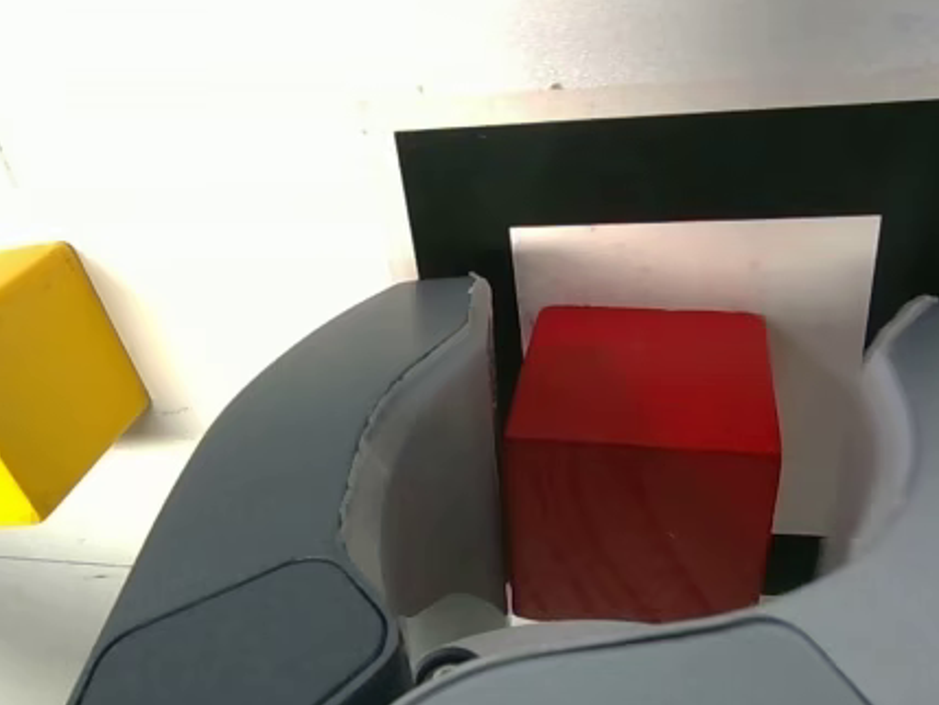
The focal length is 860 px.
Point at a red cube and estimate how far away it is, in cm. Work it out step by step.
Location: (644, 445)
Opposite edges: (504, 461), (780, 467)
Size in pixels = sqrt((780 - 504)**2 + (467 - 461)**2) = 276 px
Real size ~ 3.8 cm
Depth = focal length * real size / size in pixels = 860 * 3.8 / 276 = 11.8 cm
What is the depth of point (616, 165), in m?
0.14
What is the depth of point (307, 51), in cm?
14.0
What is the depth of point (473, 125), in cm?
14.2
